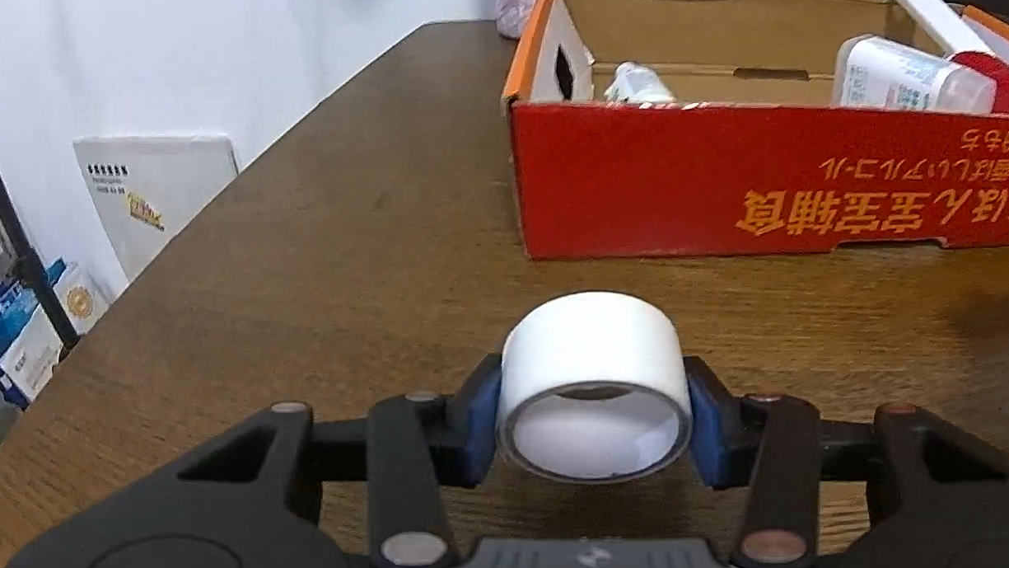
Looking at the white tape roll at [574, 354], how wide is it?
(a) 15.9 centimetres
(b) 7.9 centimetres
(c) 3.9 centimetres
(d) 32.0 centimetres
c
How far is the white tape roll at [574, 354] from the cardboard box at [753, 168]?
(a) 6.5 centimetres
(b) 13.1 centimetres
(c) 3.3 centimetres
b
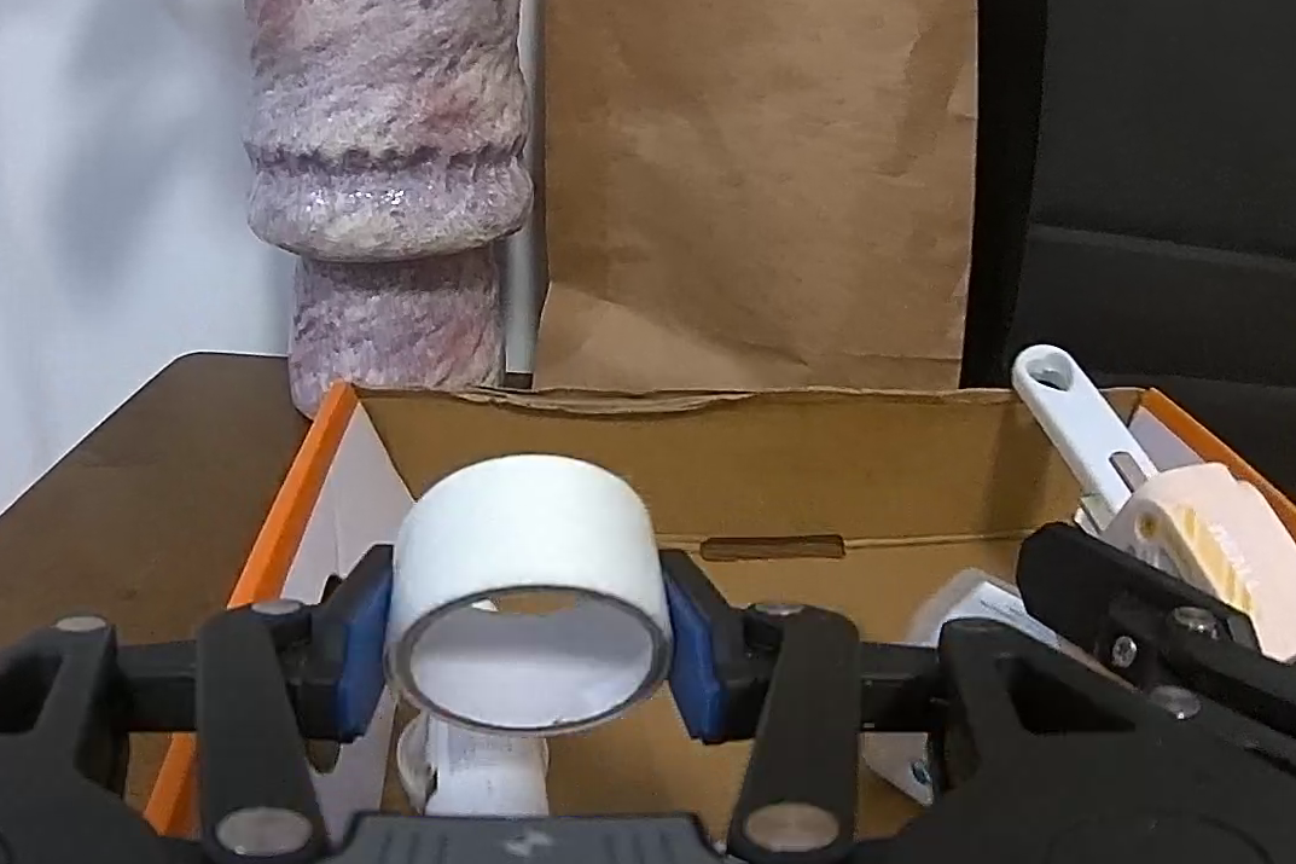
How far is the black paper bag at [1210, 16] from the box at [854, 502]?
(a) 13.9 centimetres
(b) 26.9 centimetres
b
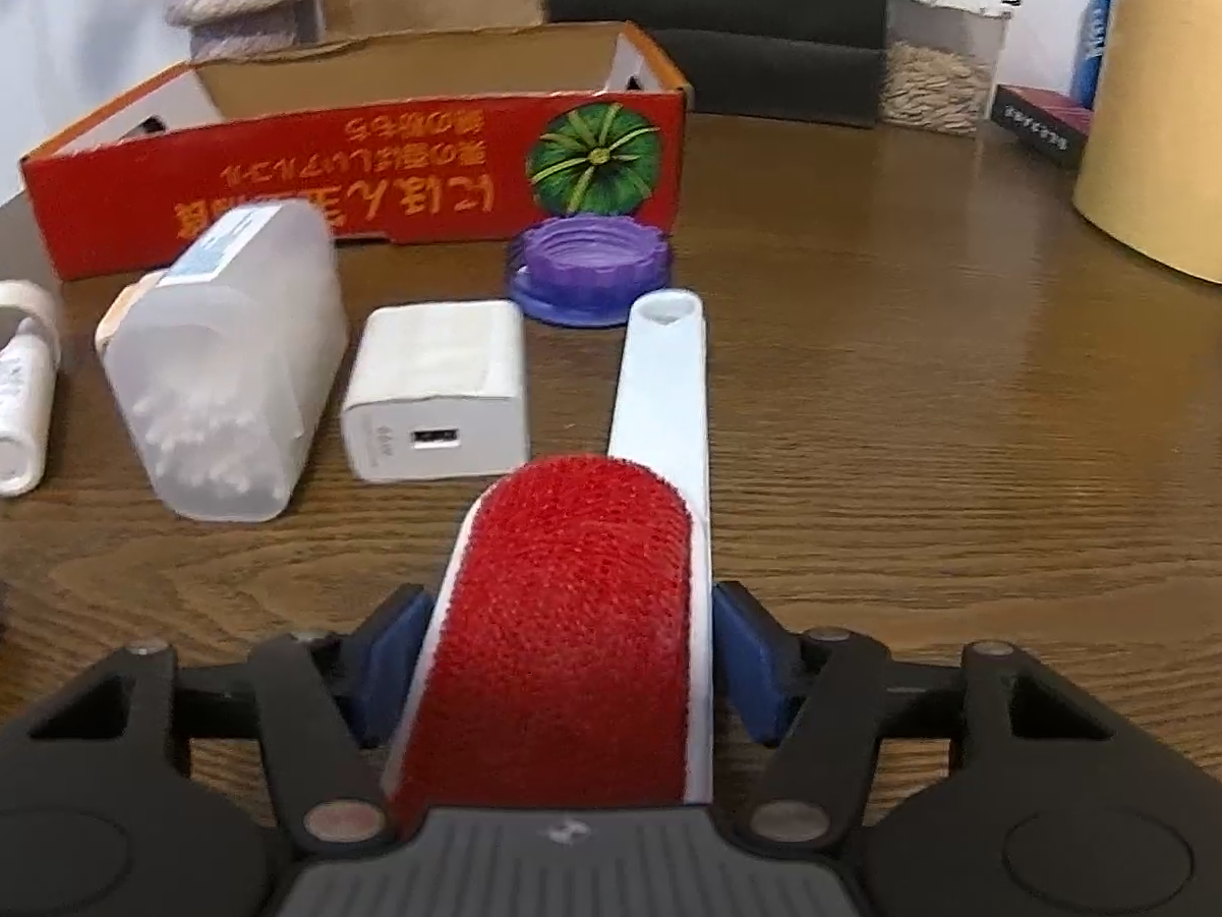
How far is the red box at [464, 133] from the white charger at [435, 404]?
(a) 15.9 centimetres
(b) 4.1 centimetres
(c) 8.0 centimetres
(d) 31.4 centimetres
a
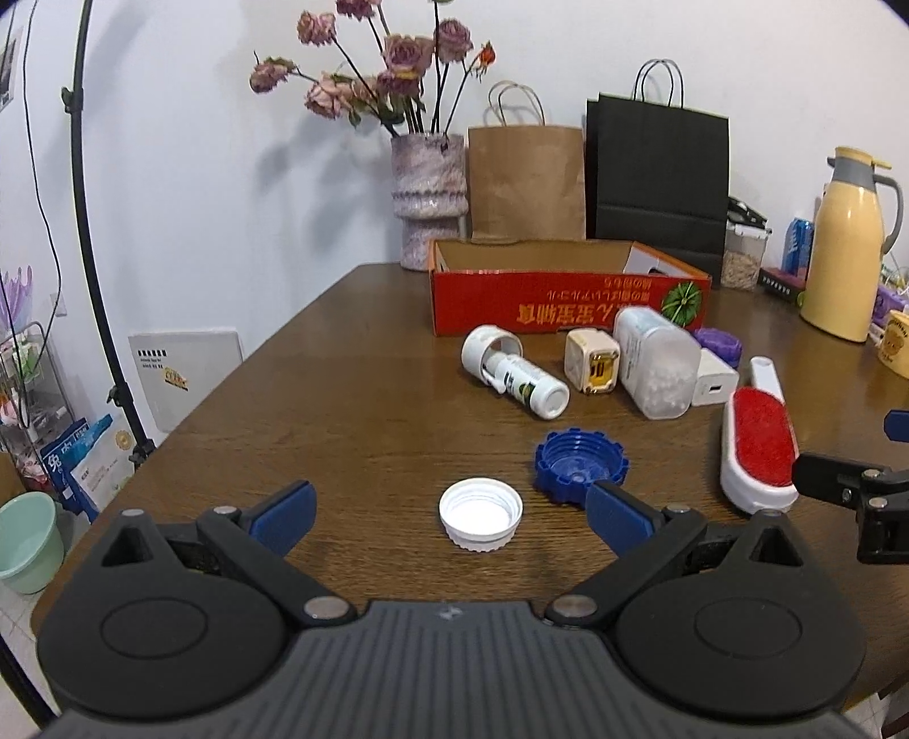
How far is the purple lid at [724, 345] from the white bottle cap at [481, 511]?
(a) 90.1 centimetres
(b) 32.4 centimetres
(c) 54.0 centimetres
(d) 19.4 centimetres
b
